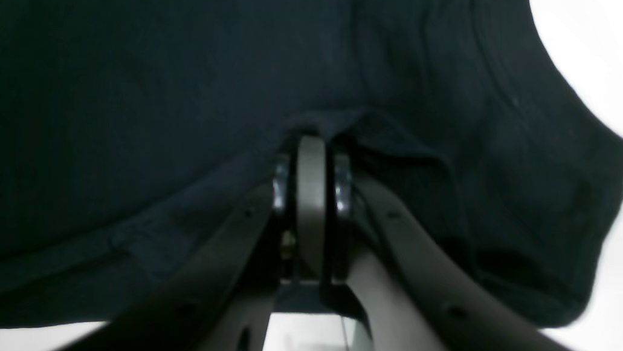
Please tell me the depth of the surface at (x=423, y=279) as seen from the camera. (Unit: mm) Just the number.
62
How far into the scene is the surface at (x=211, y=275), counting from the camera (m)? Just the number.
0.066
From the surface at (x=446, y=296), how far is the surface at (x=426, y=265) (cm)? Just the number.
0.8
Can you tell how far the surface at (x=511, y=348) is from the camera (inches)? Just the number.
1.9
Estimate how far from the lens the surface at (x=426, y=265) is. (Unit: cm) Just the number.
6.6
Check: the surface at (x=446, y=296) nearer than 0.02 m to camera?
No.
